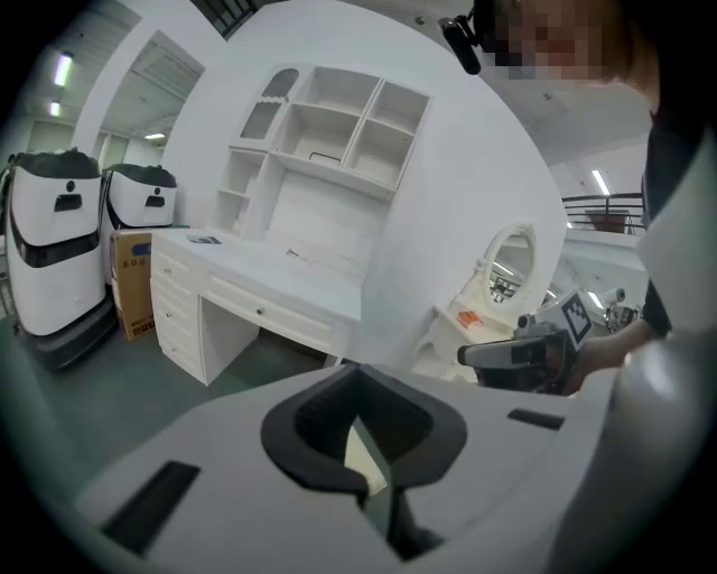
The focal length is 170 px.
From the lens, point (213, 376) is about 70.9 centimeters away.
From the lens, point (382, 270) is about 107.0 centimeters away.
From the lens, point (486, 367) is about 14.1 centimeters away.
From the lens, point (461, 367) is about 75.8 centimeters away.
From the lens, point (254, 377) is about 88.9 centimeters away.
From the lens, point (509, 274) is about 107.4 centimeters away.
